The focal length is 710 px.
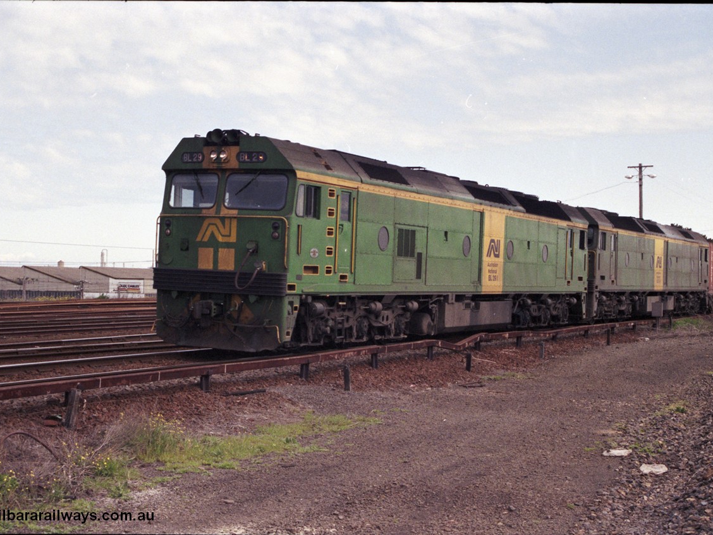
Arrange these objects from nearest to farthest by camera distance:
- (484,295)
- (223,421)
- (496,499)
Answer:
(496,499) → (223,421) → (484,295)

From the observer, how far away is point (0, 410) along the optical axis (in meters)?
9.05

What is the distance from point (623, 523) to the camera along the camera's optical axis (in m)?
6.94

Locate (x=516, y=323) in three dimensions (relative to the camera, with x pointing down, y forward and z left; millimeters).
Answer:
(1846, 23402, -5292)

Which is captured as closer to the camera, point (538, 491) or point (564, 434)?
point (538, 491)

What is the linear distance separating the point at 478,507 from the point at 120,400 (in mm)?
5334

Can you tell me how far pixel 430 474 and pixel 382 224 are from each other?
26.3ft

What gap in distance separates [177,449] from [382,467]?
2.40 meters

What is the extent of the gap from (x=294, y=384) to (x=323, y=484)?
496 cm

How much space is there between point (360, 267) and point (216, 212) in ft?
10.4

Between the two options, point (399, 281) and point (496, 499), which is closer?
point (496, 499)

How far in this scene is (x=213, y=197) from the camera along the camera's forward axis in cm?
1368

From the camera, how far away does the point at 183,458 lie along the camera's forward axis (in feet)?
27.0

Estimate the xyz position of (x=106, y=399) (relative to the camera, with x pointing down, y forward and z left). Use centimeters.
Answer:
(183, 998, 347)

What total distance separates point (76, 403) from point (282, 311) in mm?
4529

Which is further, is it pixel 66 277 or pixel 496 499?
pixel 66 277

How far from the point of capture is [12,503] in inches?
250

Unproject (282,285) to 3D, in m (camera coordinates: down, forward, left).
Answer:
(0.32, 12.63, 1.31)

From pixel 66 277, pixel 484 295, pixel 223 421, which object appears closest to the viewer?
pixel 223 421

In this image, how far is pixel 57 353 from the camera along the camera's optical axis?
1336 centimetres

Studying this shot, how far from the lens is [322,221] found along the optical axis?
1372 cm

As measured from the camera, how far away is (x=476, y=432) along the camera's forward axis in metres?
10.3

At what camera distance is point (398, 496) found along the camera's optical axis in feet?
24.4
